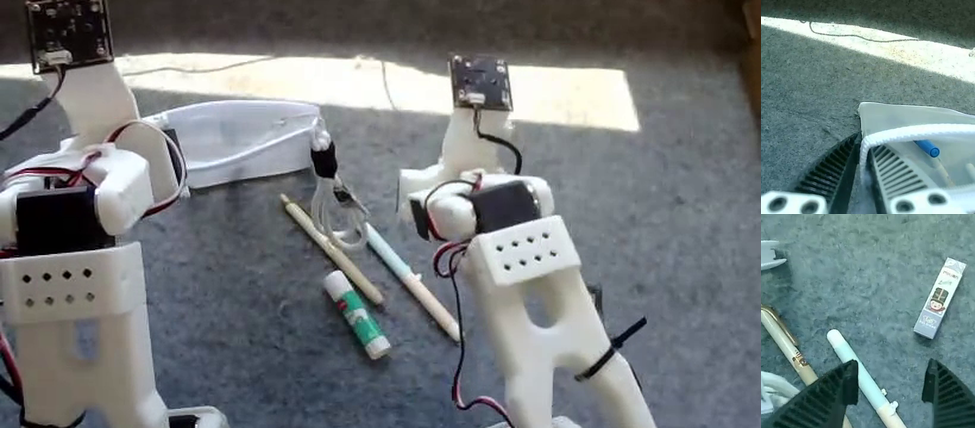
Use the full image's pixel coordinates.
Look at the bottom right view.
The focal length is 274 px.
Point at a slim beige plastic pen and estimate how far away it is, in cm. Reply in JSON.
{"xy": [780, 334], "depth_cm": 22.7}
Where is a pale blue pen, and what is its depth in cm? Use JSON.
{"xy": [843, 350], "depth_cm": 21.5}
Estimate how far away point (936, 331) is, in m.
0.20
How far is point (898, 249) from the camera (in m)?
0.23
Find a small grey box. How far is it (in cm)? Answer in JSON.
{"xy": [938, 301], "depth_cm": 20.1}
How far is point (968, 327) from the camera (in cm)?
21.1
